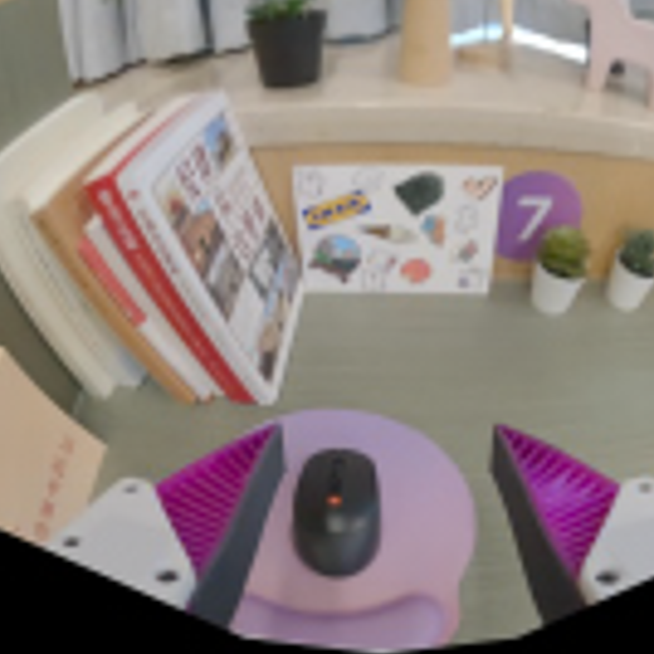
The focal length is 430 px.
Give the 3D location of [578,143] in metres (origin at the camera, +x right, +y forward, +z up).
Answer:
(0.245, 0.339, 0.175)

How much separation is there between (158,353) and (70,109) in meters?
0.26

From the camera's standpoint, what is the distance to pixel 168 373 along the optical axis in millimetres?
374

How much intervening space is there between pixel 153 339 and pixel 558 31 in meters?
0.82

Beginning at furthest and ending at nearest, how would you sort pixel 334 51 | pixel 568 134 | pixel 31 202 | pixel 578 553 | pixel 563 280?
pixel 334 51, pixel 563 280, pixel 568 134, pixel 31 202, pixel 578 553

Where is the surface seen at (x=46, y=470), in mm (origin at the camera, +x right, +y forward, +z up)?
(-256, 301, -139)

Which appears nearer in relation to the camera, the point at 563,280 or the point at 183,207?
the point at 183,207

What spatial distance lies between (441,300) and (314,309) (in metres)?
0.14

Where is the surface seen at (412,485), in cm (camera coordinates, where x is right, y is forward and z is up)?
(6.5, 32.8, -13.1)

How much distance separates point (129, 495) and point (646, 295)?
1.869 feet

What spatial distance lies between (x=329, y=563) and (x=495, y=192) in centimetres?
36.9

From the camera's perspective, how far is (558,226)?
413 millimetres

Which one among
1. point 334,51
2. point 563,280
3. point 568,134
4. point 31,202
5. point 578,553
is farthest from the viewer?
point 334,51

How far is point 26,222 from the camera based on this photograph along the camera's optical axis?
0.908 ft

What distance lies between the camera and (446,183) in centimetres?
39.3

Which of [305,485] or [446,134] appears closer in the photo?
[305,485]

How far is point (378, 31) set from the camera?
1.773ft

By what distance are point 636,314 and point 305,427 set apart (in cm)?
40.0

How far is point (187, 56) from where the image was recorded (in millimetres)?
599

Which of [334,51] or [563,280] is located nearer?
[563,280]

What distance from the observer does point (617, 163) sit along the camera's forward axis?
13.59 inches

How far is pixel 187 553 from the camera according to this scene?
3.36 inches

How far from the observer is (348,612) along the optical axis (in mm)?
257
